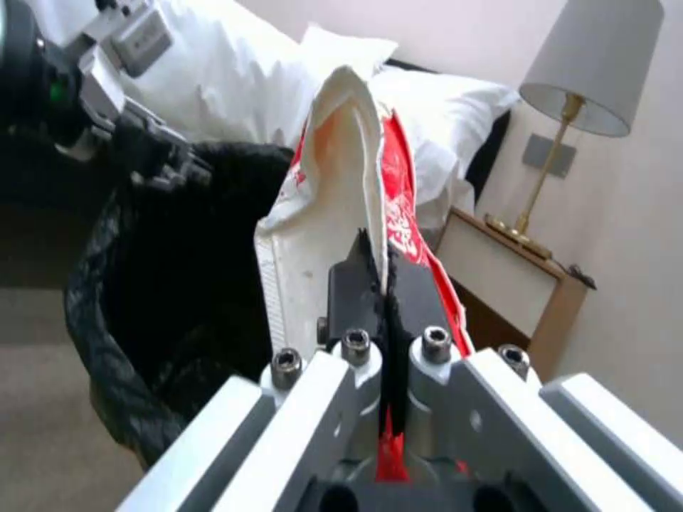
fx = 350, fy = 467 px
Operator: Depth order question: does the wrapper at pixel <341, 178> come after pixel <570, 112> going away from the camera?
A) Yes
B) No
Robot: B
